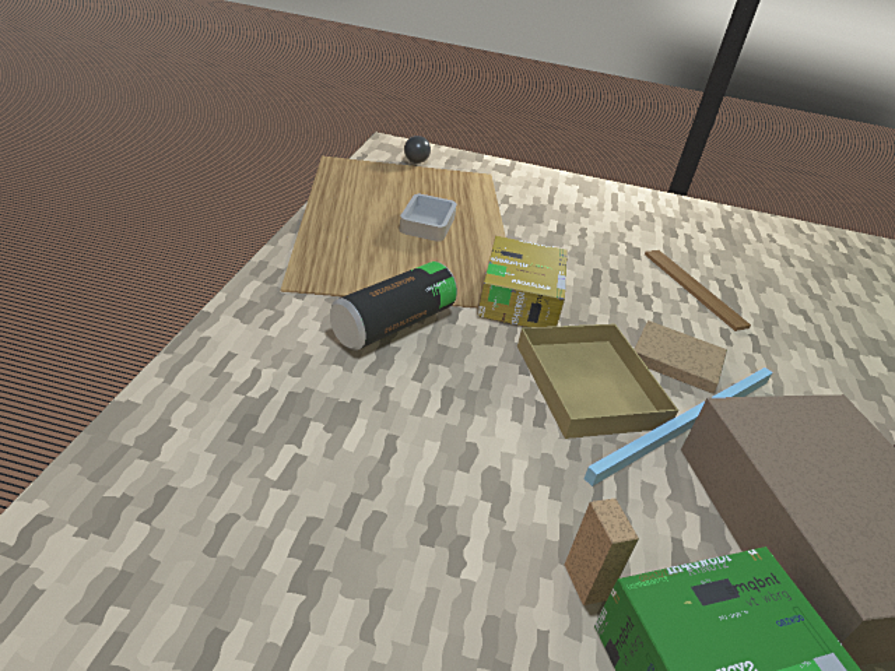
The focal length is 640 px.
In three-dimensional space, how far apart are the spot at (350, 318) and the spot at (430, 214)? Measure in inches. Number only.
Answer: 12.5
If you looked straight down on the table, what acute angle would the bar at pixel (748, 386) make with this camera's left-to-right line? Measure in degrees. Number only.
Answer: 36
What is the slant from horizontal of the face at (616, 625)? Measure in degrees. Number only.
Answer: 90
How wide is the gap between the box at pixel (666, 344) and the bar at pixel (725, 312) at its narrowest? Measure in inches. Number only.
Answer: 2.7
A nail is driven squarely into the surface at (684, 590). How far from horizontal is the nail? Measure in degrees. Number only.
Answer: 90
